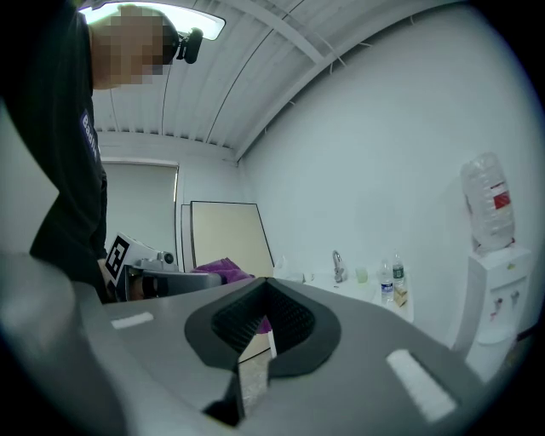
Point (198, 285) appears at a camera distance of 11 centimeters.
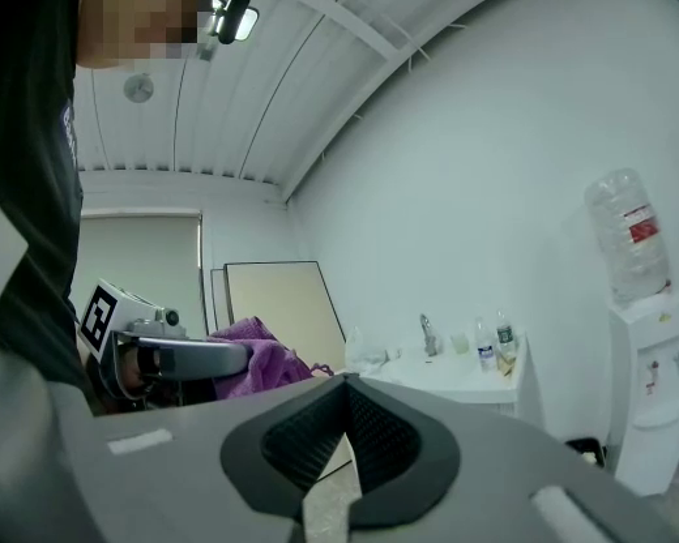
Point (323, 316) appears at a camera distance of 186 centimeters.
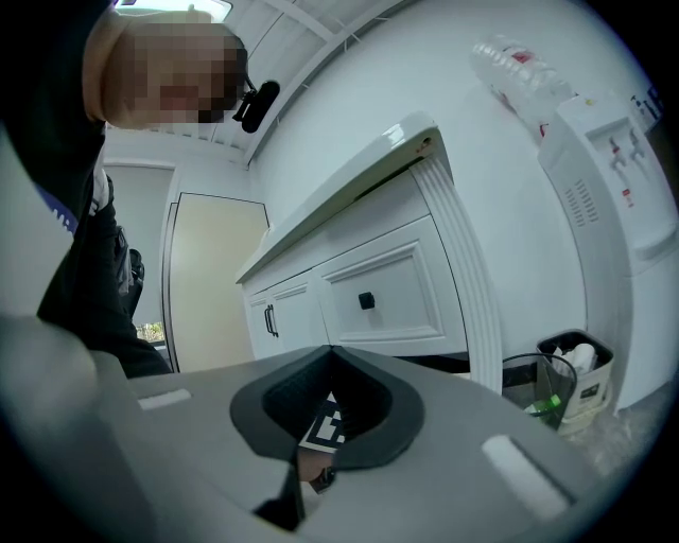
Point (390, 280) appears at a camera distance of 28 centimeters.
